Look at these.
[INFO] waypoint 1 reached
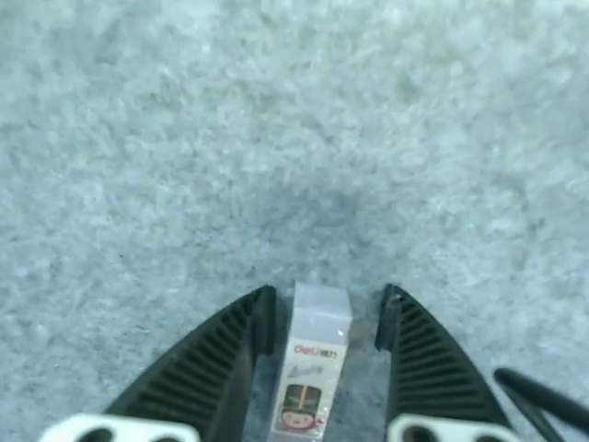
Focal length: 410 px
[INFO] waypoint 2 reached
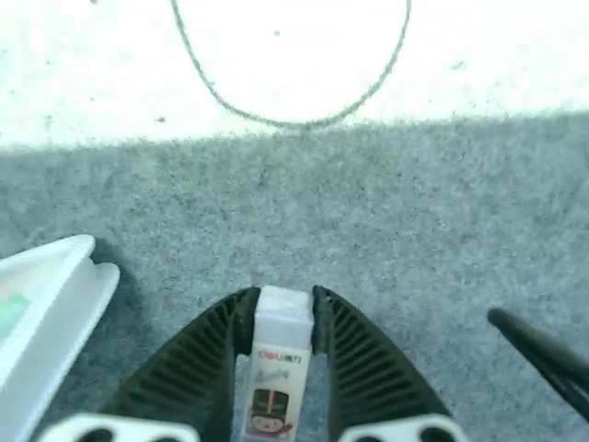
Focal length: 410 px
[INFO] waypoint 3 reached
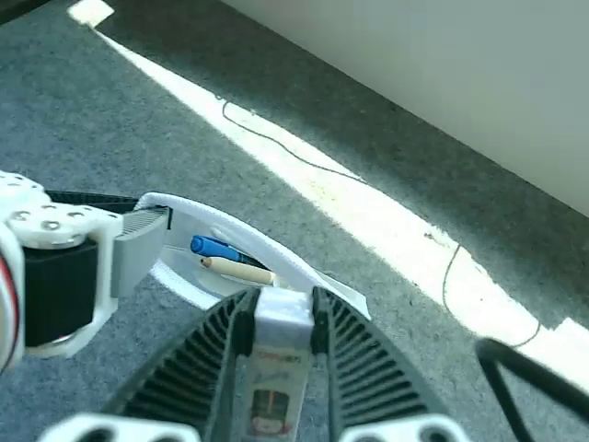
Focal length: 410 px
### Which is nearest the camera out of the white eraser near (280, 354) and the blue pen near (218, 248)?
the white eraser

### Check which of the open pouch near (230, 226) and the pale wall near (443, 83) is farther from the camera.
the pale wall

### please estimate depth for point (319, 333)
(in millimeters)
111 mm

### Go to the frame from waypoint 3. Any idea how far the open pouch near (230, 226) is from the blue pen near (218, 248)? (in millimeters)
73 mm

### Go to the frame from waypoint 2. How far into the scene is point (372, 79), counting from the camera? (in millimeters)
174 mm

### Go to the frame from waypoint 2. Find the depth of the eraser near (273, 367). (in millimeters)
115 mm

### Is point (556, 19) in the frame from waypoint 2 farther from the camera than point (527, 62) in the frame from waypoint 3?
no

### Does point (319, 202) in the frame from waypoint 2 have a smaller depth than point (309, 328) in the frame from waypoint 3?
no

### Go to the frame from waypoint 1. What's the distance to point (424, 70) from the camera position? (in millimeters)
99 mm

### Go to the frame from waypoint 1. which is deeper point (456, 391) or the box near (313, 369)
the box near (313, 369)

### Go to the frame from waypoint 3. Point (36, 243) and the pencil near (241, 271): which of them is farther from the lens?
the pencil near (241, 271)

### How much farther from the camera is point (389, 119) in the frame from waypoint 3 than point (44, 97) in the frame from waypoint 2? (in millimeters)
308 mm

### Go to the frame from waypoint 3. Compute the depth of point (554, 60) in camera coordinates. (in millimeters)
362 mm

